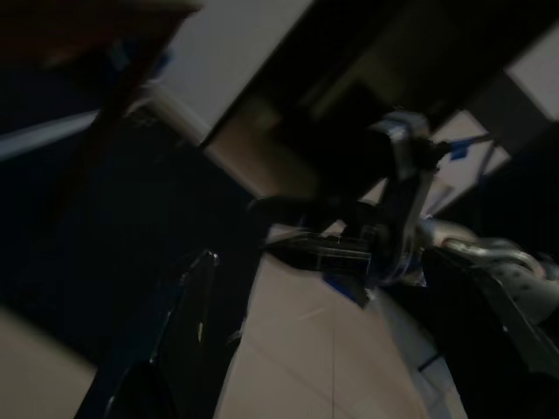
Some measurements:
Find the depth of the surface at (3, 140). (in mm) 881 millimeters
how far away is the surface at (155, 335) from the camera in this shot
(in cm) 6.8 centimeters
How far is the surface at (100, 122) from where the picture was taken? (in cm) 76.4 centimeters
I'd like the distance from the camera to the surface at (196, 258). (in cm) 9.7 centimeters
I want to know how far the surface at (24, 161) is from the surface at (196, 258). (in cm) 101.0 centimeters
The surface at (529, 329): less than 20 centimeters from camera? yes
